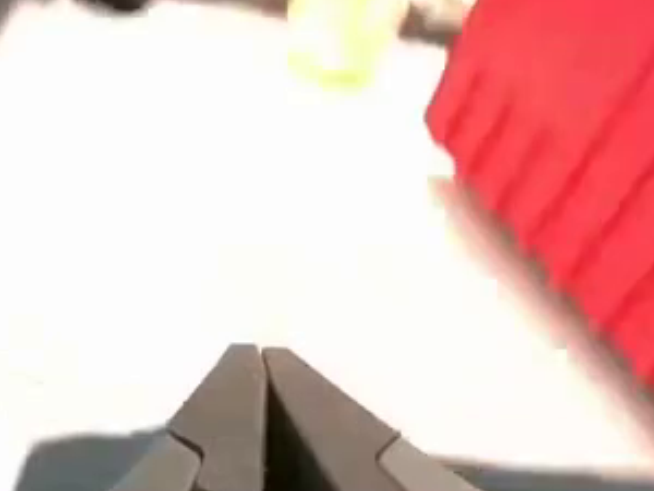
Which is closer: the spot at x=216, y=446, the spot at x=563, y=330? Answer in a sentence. The spot at x=216, y=446 sits closer.
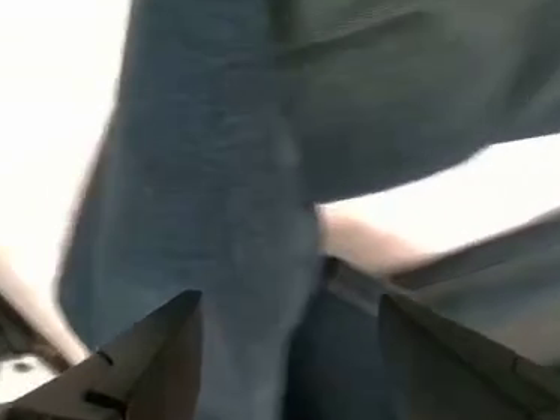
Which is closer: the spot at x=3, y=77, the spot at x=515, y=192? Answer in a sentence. The spot at x=3, y=77 sits closer.
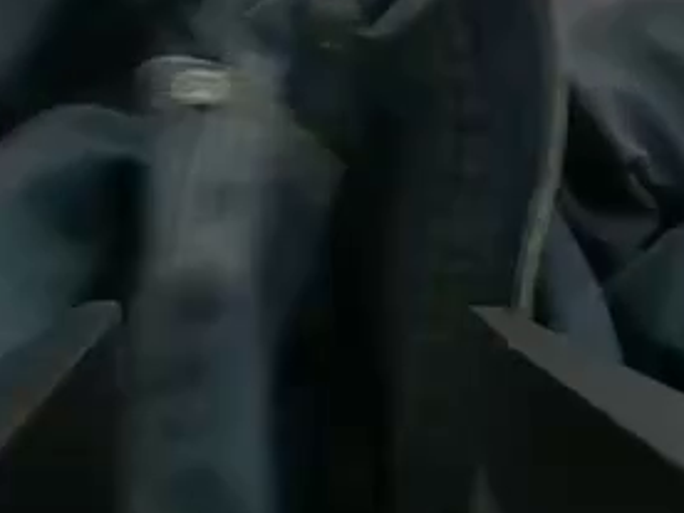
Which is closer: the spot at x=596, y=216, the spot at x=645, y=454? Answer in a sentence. The spot at x=645, y=454 sits closer.
